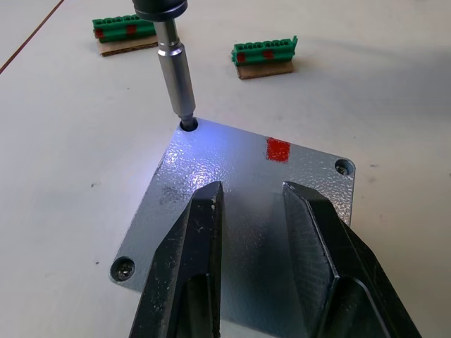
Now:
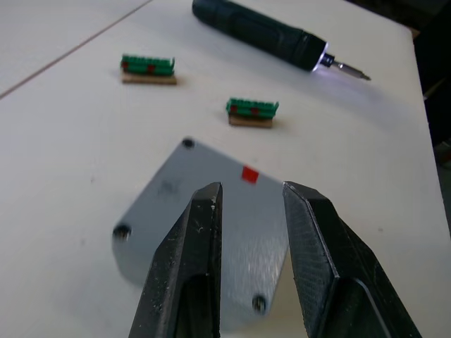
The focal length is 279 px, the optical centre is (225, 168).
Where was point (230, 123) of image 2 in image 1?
[241, 77]
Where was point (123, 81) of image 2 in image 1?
[103, 54]
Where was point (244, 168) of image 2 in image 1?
[269, 143]
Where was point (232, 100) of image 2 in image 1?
[237, 47]
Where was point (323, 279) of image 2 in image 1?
on the gripper
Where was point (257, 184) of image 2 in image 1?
[289, 161]
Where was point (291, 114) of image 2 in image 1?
[315, 47]
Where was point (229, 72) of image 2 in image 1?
[228, 11]
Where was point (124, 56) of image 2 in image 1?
[95, 22]
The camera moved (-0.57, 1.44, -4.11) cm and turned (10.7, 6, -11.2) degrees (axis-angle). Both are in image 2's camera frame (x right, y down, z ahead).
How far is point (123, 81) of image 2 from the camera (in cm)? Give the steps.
In image 1: (103, 54)
Lens distortion: small
Corrected for the turn = (103, 54) rotated by (-10.7, -6, 11.2) degrees = (95, 84)
Parallax in x = 95 − 123 = -28 px
Pixels from centre = 95 − 225 = -130 px
Depth = (focal length × move right − pixels from centre × move ahead) ÷ parallax = (279 × (-0.57) − (-130) × (-4.11)) ÷ (-28) = (-159.03 − 534.3) ÷ (-28) = -693.33 ÷ (-28) = 24.8 cm
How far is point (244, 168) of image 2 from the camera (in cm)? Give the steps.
In image 1: (269, 143)
Lens distortion: small
Corrected for the turn = (269, 143) rotated by (-10.7, -6, 11.2) degrees = (239, 201)
Parallax in y = 201 − 168 = 33 px
Pixels from centre = 201 − 168 = 33 px
Depth = (focal length × move down − pixels from centre × move ahead) ÷ parallax = (279 × 1.44 − 33 × (-4.11)) ÷ 33 = (401.76 − (-135.63)) ÷ 33 = 537.39 ÷ 33 = 16.3 cm
